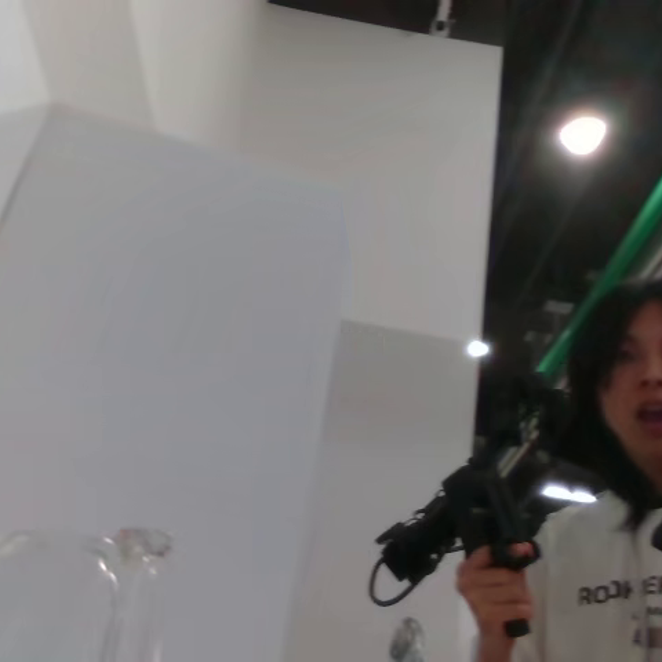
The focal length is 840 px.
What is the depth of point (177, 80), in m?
1.834
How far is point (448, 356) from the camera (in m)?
2.152
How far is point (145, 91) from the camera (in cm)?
163.5
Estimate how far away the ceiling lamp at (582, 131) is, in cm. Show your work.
Real size ≈ 17.2 cm
Endpoints: (573, 120), (595, 147)
Size in pixels = √((595 - 573)² + (147 - 120)²) = 35 px
Depth = focal length · real size / size in pixels = 840 · 17.2 / 35 = 412.8 cm
